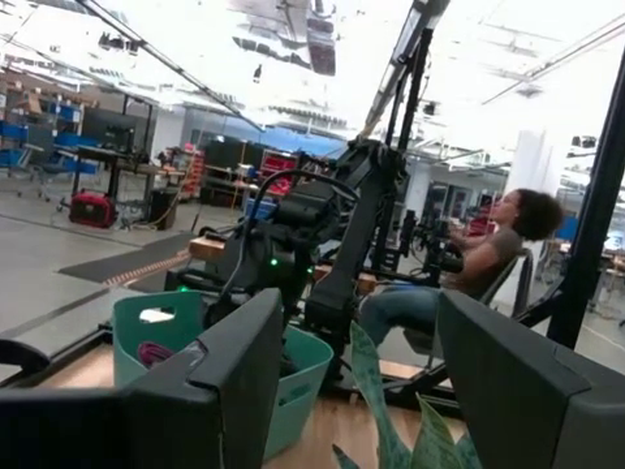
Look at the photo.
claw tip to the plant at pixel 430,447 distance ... 133 mm
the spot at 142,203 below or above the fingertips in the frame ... above
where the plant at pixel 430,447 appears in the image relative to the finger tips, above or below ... below
